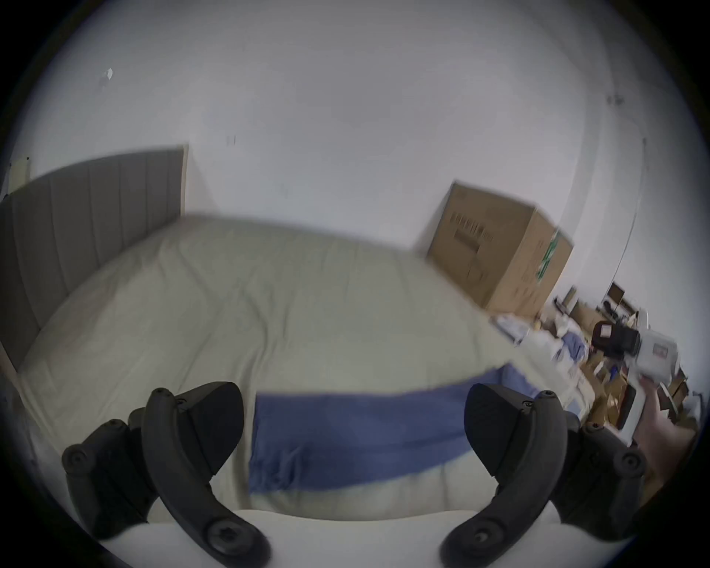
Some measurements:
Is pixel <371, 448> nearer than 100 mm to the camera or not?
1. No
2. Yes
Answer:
1
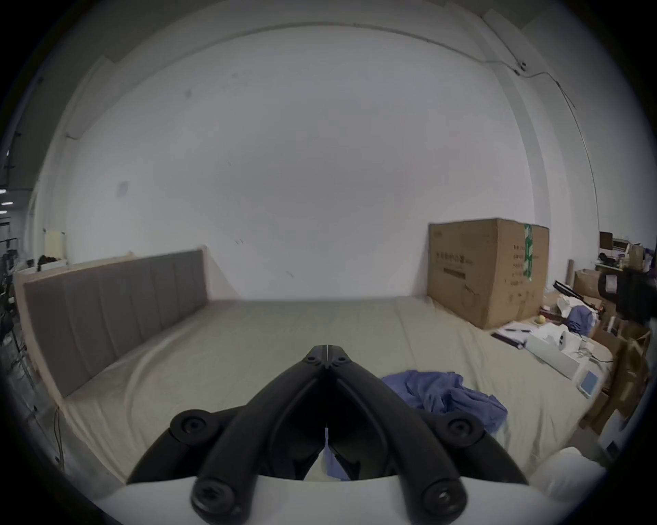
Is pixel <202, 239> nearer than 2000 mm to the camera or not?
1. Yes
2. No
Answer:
1
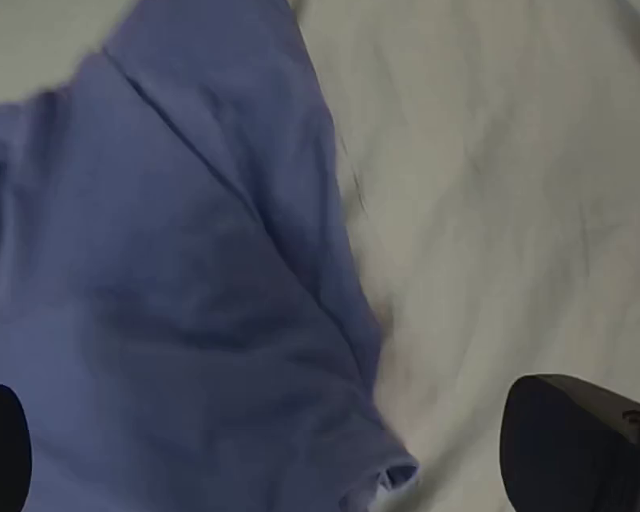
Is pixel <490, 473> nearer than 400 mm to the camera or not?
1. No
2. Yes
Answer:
2
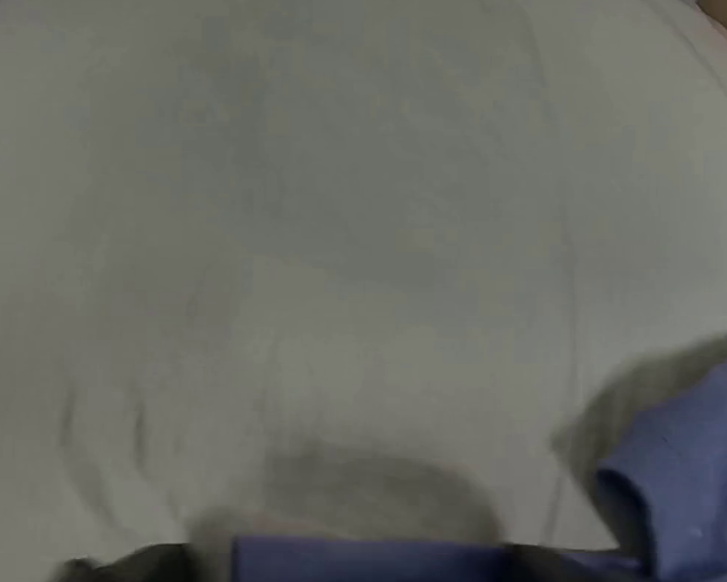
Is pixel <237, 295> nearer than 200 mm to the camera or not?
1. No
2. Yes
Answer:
2
